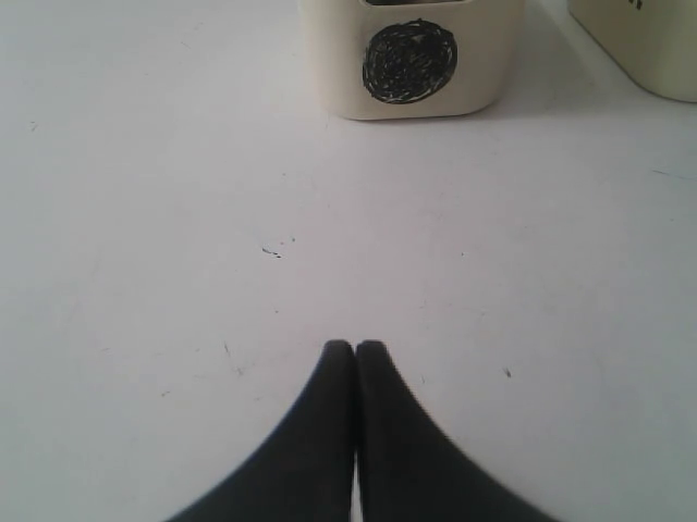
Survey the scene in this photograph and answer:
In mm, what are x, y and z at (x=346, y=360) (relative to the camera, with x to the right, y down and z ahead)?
(0, 24, 104)

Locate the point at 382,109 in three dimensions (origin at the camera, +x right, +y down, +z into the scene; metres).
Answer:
(0.028, -0.099, 0.415)

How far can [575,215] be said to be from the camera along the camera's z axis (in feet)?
1.110

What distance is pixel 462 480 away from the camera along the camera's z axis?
68 mm

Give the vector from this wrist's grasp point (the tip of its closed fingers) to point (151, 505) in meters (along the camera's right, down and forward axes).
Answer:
(-0.080, 0.077, 0.099)

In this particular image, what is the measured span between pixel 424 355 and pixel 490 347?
0.033m

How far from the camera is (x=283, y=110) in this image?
44.8 cm

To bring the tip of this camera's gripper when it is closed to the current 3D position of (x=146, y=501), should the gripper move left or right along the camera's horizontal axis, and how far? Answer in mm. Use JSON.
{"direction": "left", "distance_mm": 83}

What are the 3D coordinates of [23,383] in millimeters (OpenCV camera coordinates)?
(-157, 71, 263)

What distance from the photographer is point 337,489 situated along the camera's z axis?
0.216ft

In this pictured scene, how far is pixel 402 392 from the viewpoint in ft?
0.299

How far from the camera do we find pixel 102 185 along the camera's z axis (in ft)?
1.249

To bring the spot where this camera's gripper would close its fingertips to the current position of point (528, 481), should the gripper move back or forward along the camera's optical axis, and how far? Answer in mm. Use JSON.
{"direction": "forward", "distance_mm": 100}

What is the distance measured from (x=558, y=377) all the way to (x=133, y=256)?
0.246 m

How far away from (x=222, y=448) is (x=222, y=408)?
0.019 meters

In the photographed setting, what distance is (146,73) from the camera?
506 millimetres

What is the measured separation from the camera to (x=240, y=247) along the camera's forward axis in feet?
1.077

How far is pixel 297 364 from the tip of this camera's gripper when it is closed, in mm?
150

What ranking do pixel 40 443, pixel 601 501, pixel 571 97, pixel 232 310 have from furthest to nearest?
pixel 571 97 > pixel 232 310 > pixel 40 443 > pixel 601 501

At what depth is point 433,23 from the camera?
0.363 meters

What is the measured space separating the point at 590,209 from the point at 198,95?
33.0 centimetres

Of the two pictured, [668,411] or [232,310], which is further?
[232,310]

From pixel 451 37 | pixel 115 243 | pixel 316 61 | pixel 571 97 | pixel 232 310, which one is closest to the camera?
pixel 232 310

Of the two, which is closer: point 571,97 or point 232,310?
point 232,310

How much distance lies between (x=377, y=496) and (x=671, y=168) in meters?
0.384

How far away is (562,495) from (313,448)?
0.181m

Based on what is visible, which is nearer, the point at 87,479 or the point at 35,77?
the point at 87,479
